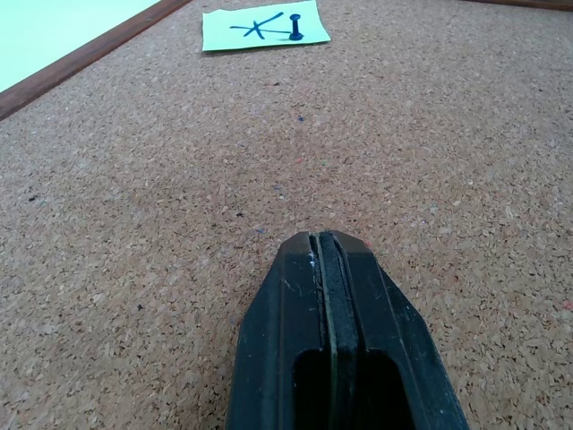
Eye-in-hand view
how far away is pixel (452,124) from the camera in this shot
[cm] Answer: 14.8 centimeters.
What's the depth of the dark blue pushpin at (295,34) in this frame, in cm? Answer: 20.9 centimeters.
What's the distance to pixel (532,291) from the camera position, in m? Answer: 0.098 meters.
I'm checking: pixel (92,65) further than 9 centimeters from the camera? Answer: Yes.
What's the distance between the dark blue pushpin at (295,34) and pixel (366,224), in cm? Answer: 14.8 centimeters.
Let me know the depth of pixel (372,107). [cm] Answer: 15.7 centimeters.
